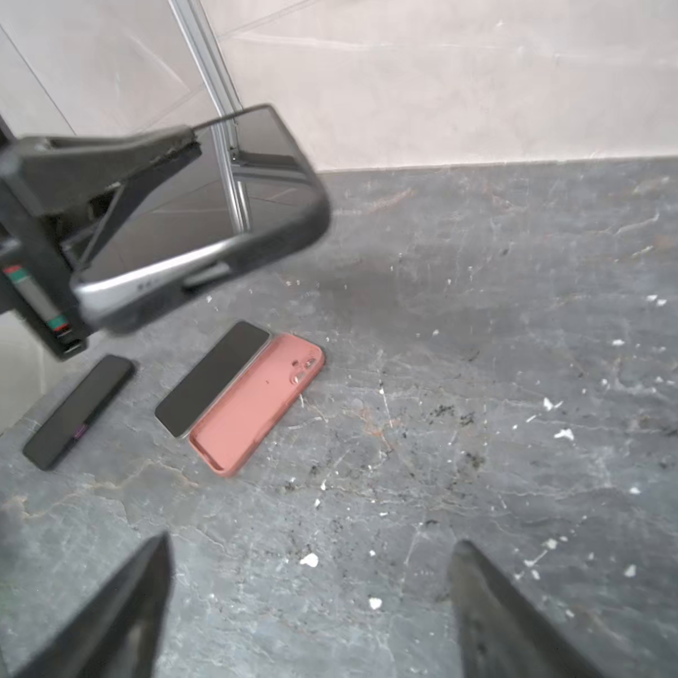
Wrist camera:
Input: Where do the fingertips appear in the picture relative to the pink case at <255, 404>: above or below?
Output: below
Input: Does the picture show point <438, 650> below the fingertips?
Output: yes
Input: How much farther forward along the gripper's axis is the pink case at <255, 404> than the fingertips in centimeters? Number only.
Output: 26
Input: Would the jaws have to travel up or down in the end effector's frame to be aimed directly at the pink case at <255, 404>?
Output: down
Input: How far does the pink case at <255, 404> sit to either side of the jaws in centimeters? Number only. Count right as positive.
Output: -5
